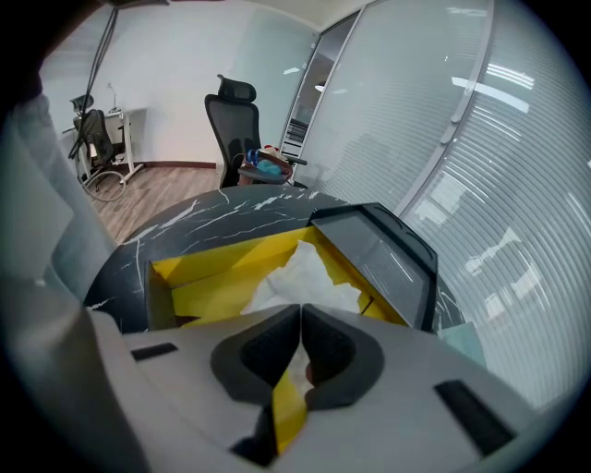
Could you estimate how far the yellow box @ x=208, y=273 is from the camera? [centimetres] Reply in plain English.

Estimated at 14.4 cm.

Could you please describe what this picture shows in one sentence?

A gripper reaches toward an open box with a yellow interior and crumpled white material inside, on a dark marble-patterned table in an office with chairs and glass partitions.

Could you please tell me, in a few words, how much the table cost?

Sorry, the photo can't show that.

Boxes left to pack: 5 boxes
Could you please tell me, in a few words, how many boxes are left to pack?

5 boxes

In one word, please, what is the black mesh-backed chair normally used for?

Sitting

